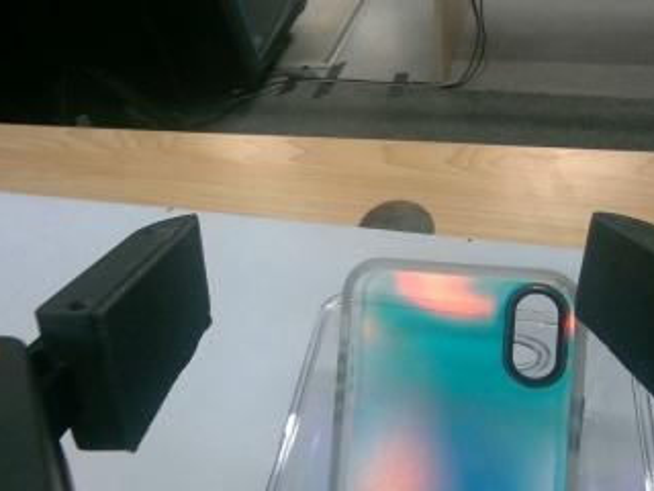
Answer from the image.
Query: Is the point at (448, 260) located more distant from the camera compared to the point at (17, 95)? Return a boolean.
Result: False
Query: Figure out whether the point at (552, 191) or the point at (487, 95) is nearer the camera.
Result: The point at (552, 191).
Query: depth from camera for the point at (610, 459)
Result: 166 mm.
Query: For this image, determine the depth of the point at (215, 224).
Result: 298 mm.
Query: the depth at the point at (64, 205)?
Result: 344 mm.
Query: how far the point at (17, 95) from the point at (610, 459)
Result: 1609 mm.
